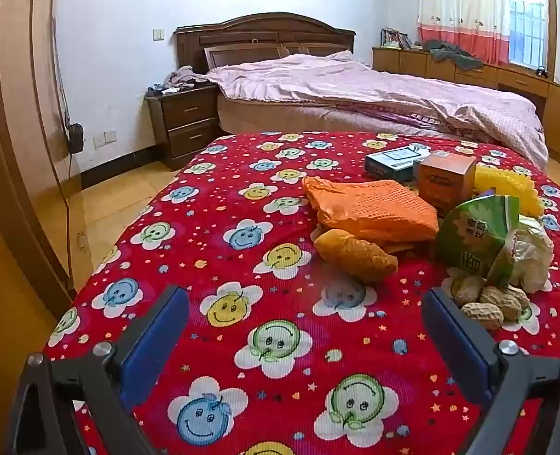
<question>Estimate depth: the spot at pixel (416, 32). Report lengths in meters.</question>
<answer>It's roughly 2.74 metres from the lens.</answer>
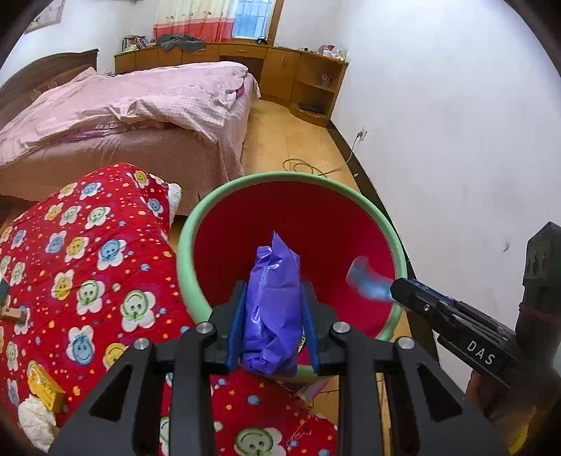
<question>Estimate depth: the spot at pixel (333, 188). Report lengths in meters.</question>
<answer>It's roughly 0.28 metres from the lens.</answer>
